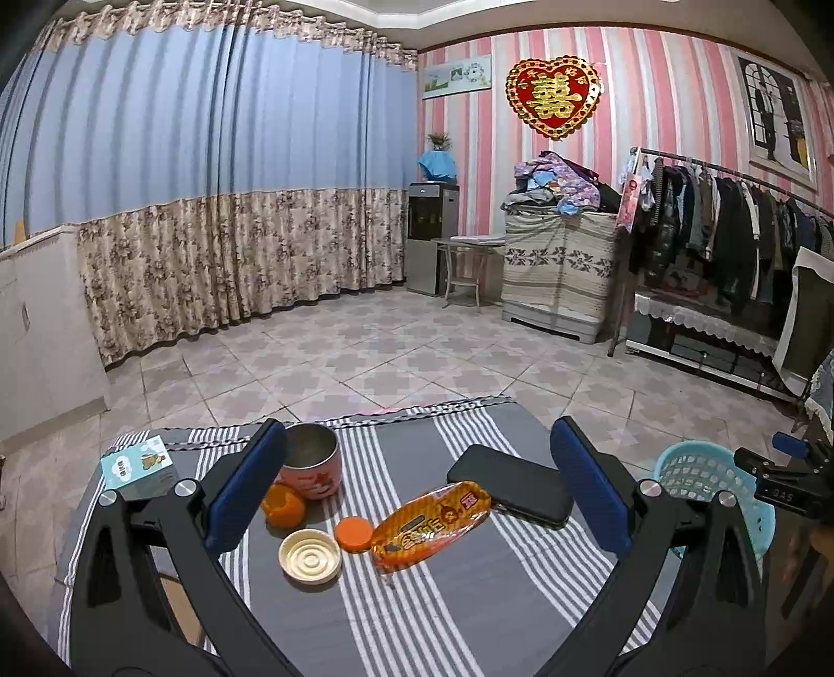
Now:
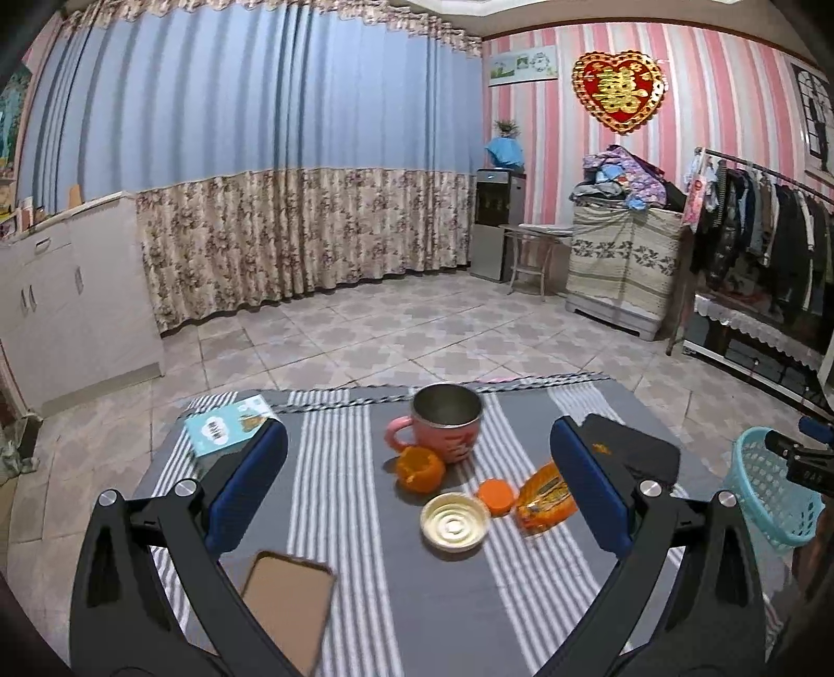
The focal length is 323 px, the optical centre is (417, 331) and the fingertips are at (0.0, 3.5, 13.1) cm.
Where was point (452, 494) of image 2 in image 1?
[309, 531]
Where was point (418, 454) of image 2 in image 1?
[277, 492]
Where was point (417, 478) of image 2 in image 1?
[275, 514]
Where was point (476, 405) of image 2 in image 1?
[332, 446]
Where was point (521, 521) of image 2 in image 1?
[376, 559]
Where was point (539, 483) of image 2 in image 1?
[402, 520]
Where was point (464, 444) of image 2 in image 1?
[319, 484]
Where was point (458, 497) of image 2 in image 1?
[315, 533]
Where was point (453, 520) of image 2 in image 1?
[310, 554]
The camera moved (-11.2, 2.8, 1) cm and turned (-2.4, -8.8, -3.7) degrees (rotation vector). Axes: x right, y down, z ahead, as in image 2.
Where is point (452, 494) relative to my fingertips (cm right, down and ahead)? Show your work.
Match in image 1: (309, 531)
Lens distortion: too large to triangulate
Depth: about 27.7 cm
Right of the camera: about 3.4 cm
Down from the camera: about 15.5 cm
From the fingertips = (right, down, depth) - fingertips = (3.4, 15.5, 27.7) - (0.0, 3.5, 13.1) = (3.4, 12.0, 14.6) cm
Would the fingertips close on that exact spot? no
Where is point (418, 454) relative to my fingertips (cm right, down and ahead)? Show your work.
Match in image 1: (277, 492)
Lens distortion: too large to triangulate
Depth: about 30.2 cm
Right of the camera: about 0.1 cm
Down from the camera: about 12.1 cm
From the fingertips = (right, down, depth) - fingertips = (0.1, 12.1, 30.2) - (0.0, 3.5, 13.1) = (0.1, 8.6, 17.1) cm
Would the fingertips close on that exact spot? no
